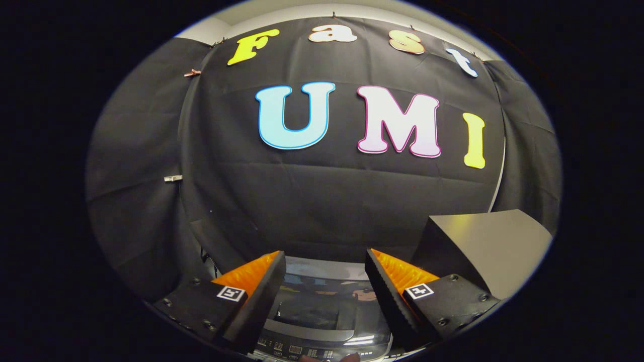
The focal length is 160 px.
The distance from the camera to the black cloth wall at <322, 201> comes out to 63 centimetres.
In camera coordinates, the surface at <374, 236> has a depth of 66 centimetres.
From where the picture was taken, the surface at <461, 183> is about 57 centimetres away.
From the viewpoint of this photo, the surface at <321, 69> is 51 centimetres away.
